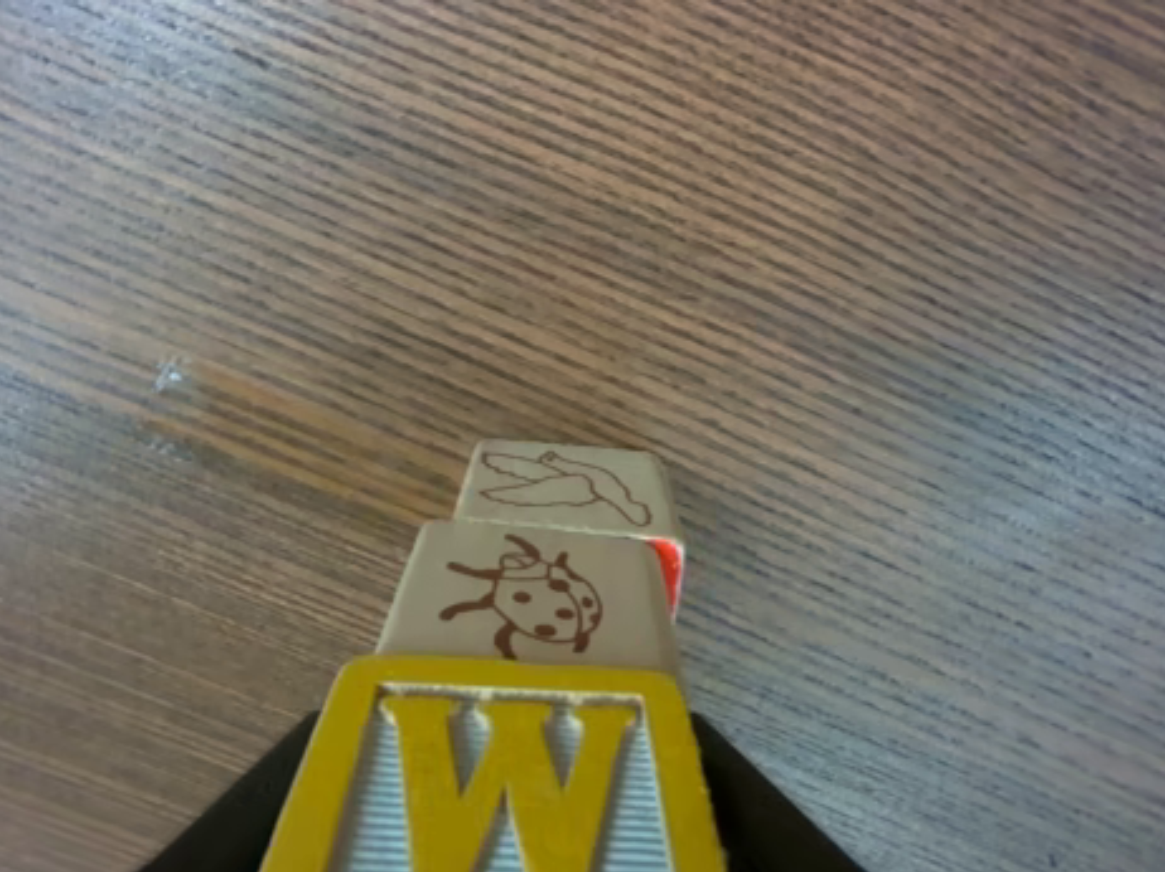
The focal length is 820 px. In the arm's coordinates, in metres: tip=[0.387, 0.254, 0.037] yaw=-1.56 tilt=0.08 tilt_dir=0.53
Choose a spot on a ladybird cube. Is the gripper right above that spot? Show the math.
Ladybird cube: at (523, 593)
Where the gripper would land: (519, 562)
Offset right in the image ≈ 0.002 m
Offset up in the image ≈ 0.021 m (as if seen from straight overhead; perspective puts the point's pixel below the landing spot)
Image right, in the arm's axes = (cos(yaw), sin(yaw)) = (cos(-1.56), sin(-1.56)) = (0.011, -1.000)
Image up, in the arm's axes = (-sin(yaw), cos(yaw)) = (1.000, 0.011)
Move = offset right × image right + offset up × image up = 0.002 × (0.011, -1.000) + 0.021 × (1.000, 0.011) = (0.021, -0.002) m
Target = tip + move = (0.387, 0.254) + (0.021, -0.002) = (0.408, 0.252) m
Length of the move = √(0.021² + (-0.002)²) = 0.021 m
Lined up (within 0.02 m)? 0.021 ≥ 0.02, so no
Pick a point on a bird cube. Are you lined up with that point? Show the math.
Bird cube: at (556, 487)
Where the gripper would land: (519, 562)
Offset right in the image ≈ 0.005 m
Offset up in the image ≈ 0.022 m
Image right, in the arm's axes = (cos(yaw), sin(yaw)) = (cos(-1.56), sin(-1.56)) = (0.011, -1.000)
Image up, in the arm's axes = (-sin(yaw), cos(yaw)) = (1.000, 0.011)
Move = offset right × image right + offset up × image up = 0.005 × (0.011, -1.000) + 0.022 × (1.000, 0.011) = (0.022, -0.005) m
Target = tip + move = (0.387, 0.254) + (0.022, -0.005) = (0.409, 0.249) m
Length of the move = √(0.022² + (-0.005)²) = 0.023 m
Lined up (within 0.02 m)? 0.023 ≥ 0.02, so no
